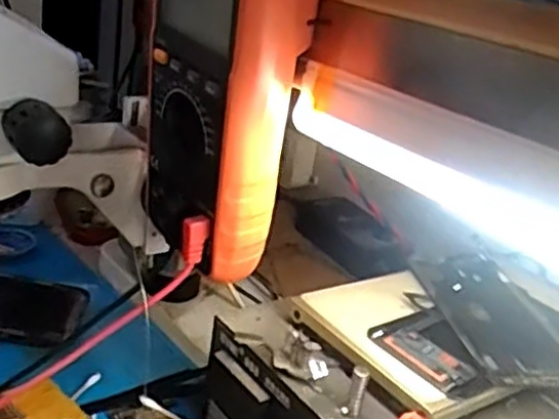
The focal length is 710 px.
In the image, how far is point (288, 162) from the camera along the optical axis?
78.5 cm

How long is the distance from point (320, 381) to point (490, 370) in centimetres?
8.9

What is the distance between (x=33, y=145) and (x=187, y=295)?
0.746 feet

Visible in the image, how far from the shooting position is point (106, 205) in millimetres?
479

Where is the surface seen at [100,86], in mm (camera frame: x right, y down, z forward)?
(-280, -192, 1085)

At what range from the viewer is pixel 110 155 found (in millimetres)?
467

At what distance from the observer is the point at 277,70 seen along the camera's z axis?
12.66 inches

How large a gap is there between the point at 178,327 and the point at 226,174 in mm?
229

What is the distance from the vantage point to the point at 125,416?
0.455 meters

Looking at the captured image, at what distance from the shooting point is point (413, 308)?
1.423 feet

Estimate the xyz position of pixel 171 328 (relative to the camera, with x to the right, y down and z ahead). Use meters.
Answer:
(-0.081, 0.089, 0.532)

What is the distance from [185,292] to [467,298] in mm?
228

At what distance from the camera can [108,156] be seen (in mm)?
467

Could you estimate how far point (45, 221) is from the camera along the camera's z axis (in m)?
0.678

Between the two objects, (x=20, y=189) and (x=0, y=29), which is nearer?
(x=0, y=29)

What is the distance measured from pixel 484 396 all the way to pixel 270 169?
0.158 m

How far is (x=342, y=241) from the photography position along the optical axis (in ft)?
2.247

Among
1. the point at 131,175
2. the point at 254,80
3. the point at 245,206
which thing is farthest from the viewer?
the point at 131,175

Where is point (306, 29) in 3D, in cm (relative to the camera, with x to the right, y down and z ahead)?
(1.2, -8.3, 32.3)

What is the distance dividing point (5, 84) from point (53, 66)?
0.028 m

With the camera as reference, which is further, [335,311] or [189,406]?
[189,406]

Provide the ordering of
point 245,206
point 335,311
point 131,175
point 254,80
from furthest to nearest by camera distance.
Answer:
point 131,175, point 335,311, point 245,206, point 254,80
